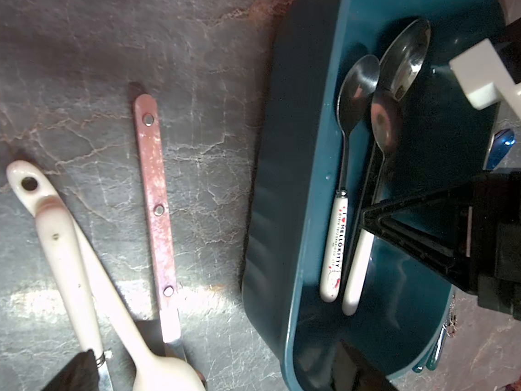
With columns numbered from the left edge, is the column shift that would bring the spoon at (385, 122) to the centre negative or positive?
negative
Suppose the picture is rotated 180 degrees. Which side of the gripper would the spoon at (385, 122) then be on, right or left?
left
